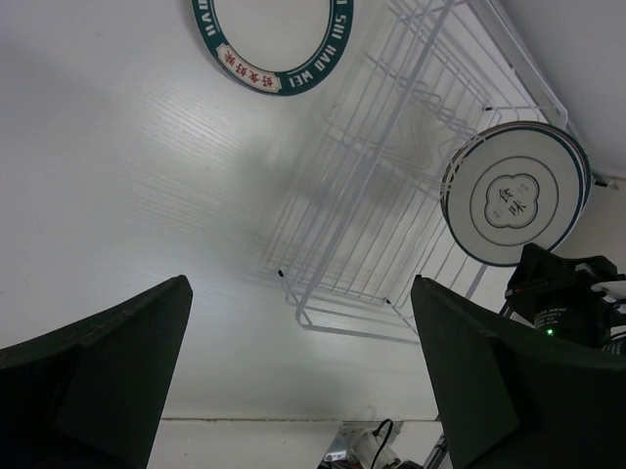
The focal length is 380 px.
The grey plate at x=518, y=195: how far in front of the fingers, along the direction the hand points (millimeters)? 276 millimeters
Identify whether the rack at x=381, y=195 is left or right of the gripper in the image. right
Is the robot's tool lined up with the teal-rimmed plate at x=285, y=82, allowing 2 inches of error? no
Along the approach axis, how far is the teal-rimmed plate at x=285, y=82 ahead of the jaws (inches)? 12.5 inches
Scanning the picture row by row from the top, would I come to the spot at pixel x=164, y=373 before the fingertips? no
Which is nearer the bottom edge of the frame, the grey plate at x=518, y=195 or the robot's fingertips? the robot's fingertips
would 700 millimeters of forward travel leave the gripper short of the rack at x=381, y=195 no
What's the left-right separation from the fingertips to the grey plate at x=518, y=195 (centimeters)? 27.3 centimeters right
